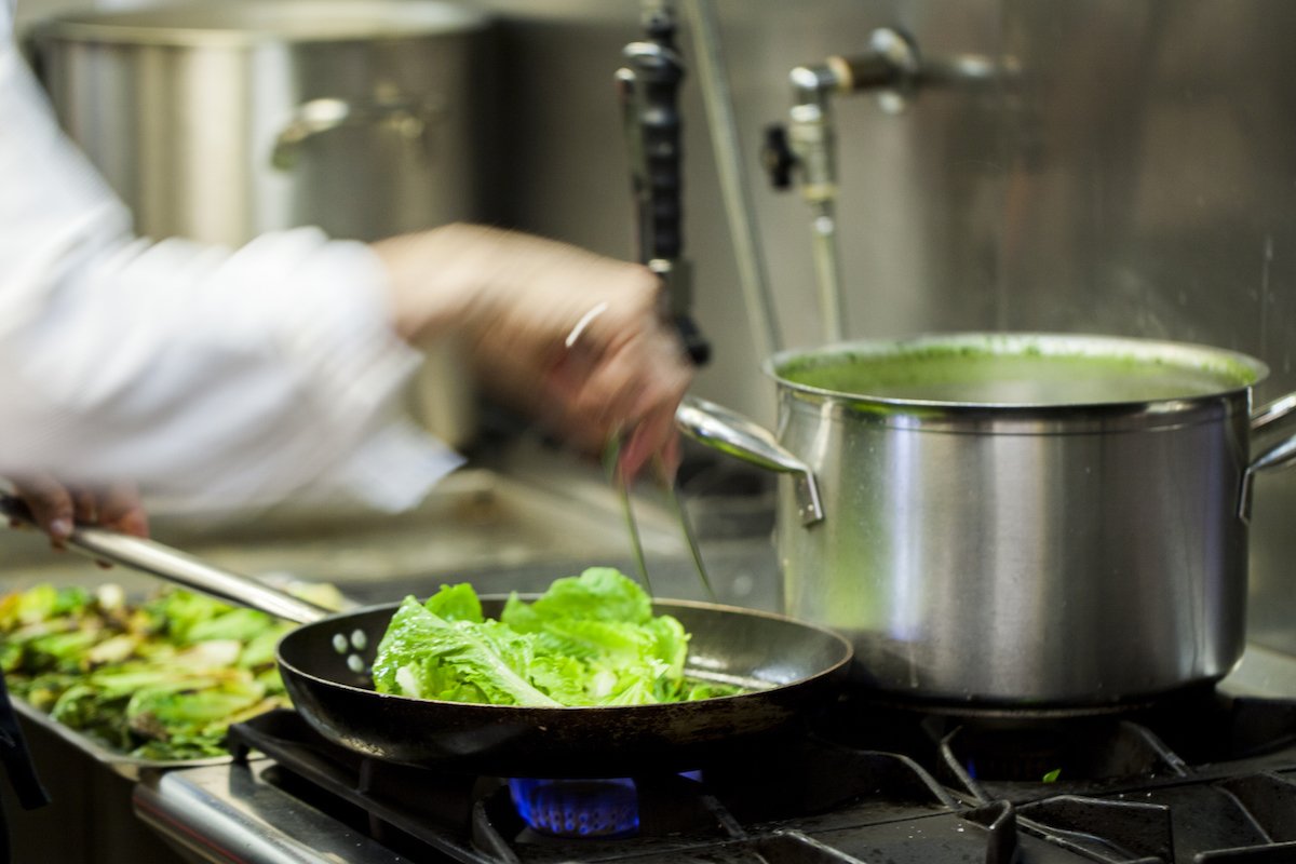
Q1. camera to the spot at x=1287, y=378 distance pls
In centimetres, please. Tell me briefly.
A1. Depth: 163 cm.

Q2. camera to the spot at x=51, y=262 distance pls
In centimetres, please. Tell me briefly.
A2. Depth: 131 cm.

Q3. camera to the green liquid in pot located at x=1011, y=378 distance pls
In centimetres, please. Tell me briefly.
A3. Depth: 158 cm.

